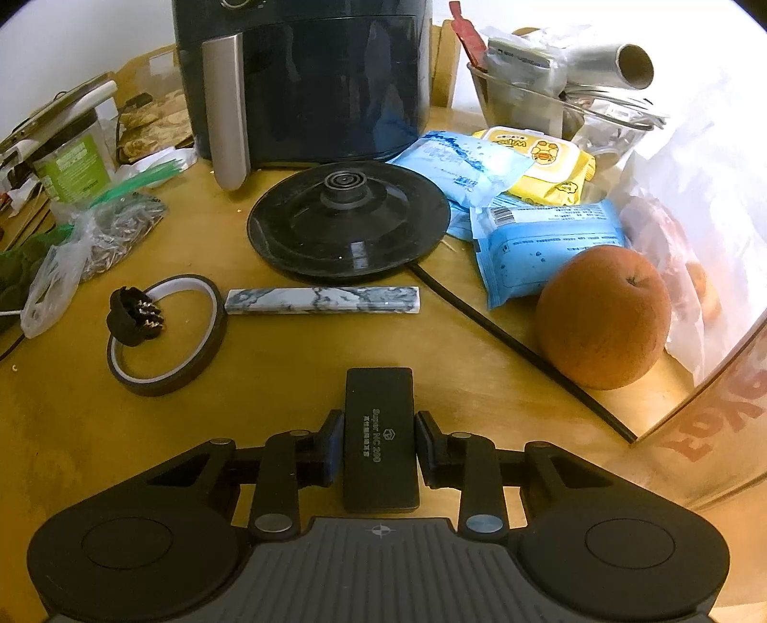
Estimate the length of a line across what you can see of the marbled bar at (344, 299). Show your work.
Physical size ~ 11.9 cm
Opposite edges: (225, 301), (419, 299)
Size in pixels = sqrt((419 - 225)**2 + (301 - 299)**2) = 194 px
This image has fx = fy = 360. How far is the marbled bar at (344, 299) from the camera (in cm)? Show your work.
Depth = focal length * physical size / size in pixels = 360 * 11.9 / 194 = 22.1 cm
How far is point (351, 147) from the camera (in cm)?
29.6
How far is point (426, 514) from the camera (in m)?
0.14
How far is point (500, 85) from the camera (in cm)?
27.1
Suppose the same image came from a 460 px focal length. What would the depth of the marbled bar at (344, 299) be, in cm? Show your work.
Depth = focal length * physical size / size in pixels = 460 * 11.9 / 194 = 28.2 cm
